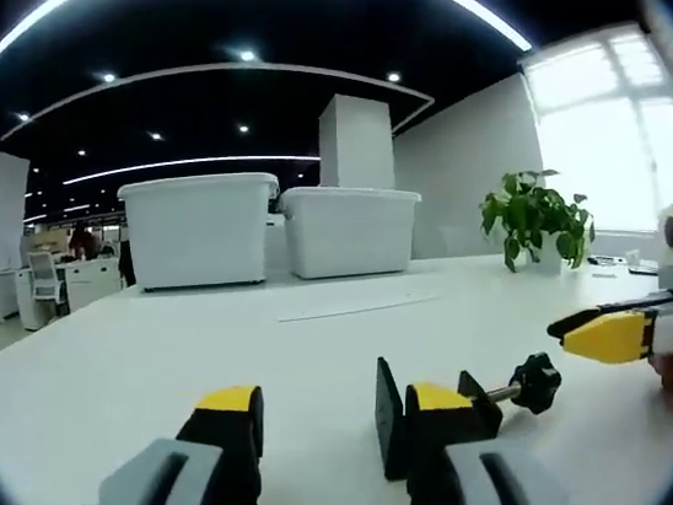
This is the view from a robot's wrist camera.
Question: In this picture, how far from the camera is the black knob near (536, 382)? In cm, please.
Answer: 9.5 centimeters

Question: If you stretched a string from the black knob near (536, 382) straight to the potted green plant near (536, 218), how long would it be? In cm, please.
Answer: 68.9 centimeters

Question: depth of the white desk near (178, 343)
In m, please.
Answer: 0.250 meters

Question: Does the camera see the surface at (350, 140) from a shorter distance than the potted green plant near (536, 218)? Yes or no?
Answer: No

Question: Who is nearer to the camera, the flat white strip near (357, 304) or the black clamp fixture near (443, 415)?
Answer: The black clamp fixture

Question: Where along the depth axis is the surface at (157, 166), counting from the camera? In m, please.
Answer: 3.946 meters

